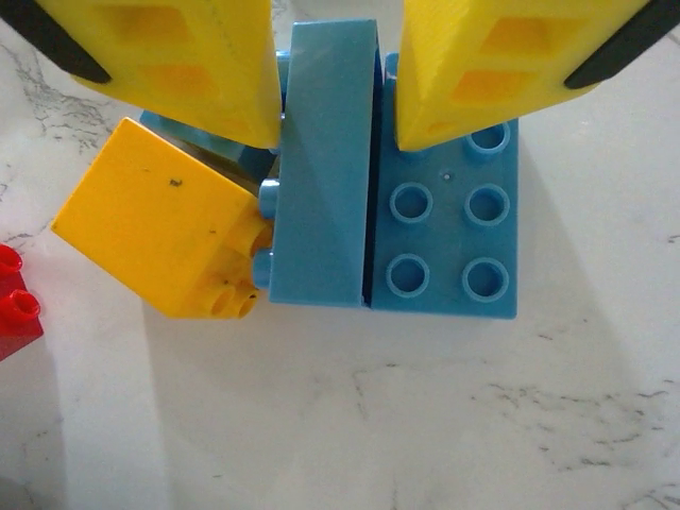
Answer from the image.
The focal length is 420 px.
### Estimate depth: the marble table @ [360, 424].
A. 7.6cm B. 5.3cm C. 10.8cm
C.

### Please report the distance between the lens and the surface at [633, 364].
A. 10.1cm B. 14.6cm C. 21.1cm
A.

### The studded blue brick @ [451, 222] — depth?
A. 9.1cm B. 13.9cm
A.

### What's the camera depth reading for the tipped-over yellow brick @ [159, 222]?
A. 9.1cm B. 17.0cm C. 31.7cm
A.

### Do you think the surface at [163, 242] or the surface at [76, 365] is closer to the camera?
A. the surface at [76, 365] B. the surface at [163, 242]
B.

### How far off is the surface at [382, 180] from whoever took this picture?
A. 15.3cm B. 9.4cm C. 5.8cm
B.

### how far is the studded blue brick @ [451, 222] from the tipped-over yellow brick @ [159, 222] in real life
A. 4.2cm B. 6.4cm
B.

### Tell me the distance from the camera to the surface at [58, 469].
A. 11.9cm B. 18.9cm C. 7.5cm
A.

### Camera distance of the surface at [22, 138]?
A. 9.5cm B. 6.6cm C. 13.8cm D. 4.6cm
C.

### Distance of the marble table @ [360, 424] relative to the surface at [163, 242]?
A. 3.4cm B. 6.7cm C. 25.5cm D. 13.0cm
B.

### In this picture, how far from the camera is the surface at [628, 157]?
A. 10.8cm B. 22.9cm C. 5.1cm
A.

